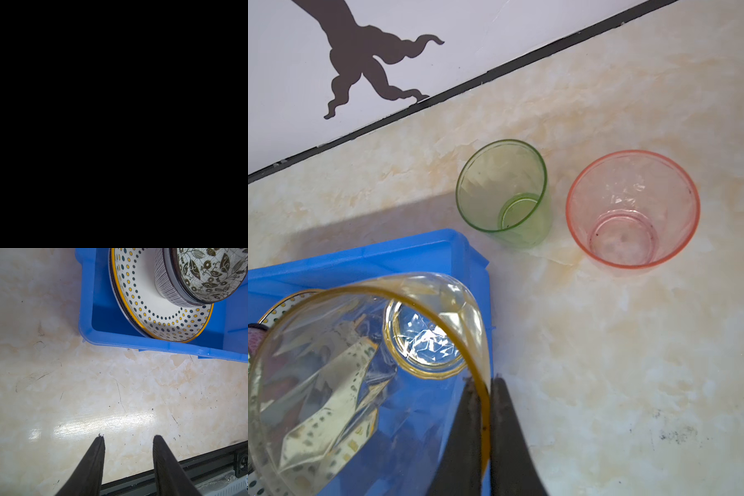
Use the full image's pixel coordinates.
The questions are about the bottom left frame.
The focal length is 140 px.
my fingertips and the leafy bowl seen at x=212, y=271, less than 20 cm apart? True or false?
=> False
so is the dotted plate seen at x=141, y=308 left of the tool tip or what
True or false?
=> False
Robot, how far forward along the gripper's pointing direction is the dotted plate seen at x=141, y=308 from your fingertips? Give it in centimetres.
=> 17.7 cm
